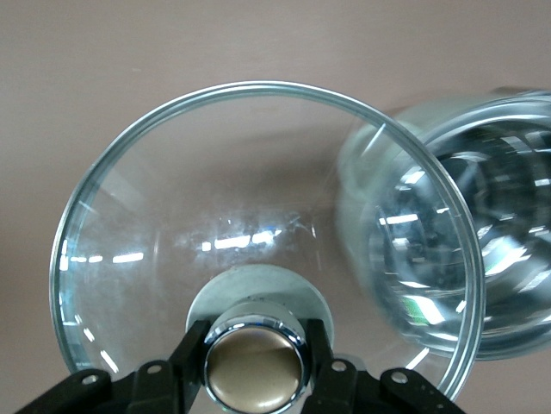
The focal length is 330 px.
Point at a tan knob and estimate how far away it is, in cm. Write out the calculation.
Pixel: (253, 373)
Opposite edges: (207, 370), (301, 370)
Apparent span = 301 - 207 = 94 px
True span ~ 3.7 cm
Distance from the camera = focal length * true span / apparent span = 330 * 3.7 / 94 = 13.0 cm
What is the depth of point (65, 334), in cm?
19.0
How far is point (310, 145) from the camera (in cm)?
37.3
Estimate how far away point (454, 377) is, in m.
0.193
